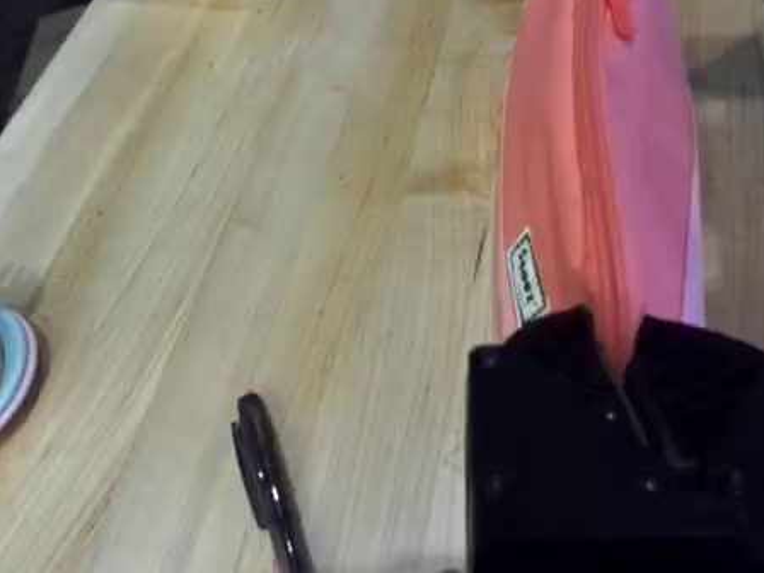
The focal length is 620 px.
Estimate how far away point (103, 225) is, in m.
0.339
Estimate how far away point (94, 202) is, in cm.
34.8
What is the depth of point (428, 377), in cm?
26.9
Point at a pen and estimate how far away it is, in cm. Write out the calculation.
Location: (266, 481)
Edges: (246, 492), (288, 479)
Apparent span = sqrt((288 - 246)^2 + (492 - 479)^2) = 44 px
True span ≈ 1.7 cm
Depth = focal length * true span / apparent span = 620 * 1.7 / 44 = 24.0 cm
